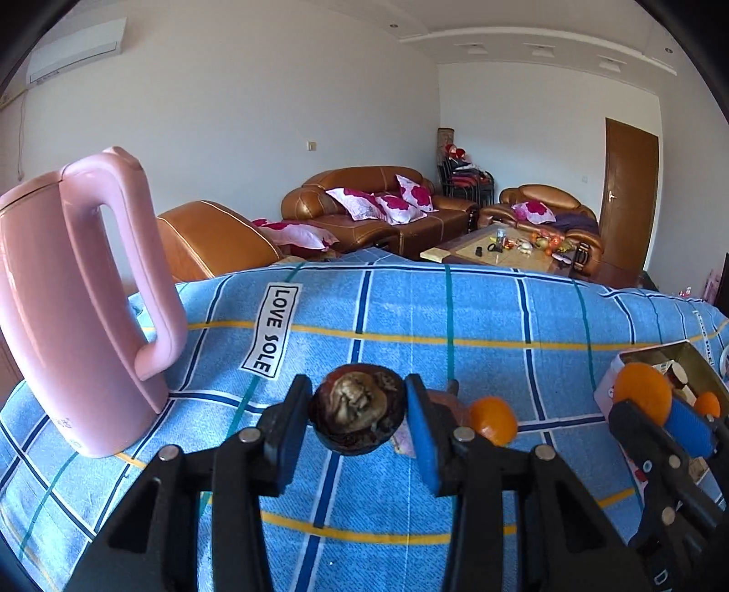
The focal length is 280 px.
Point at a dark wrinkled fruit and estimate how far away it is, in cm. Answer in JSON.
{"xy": [358, 405], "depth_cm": 10.0}
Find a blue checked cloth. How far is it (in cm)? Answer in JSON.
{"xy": [532, 340], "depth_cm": 21.8}
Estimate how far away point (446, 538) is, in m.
0.109
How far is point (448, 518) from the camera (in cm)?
12.1
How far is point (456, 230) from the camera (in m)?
2.694
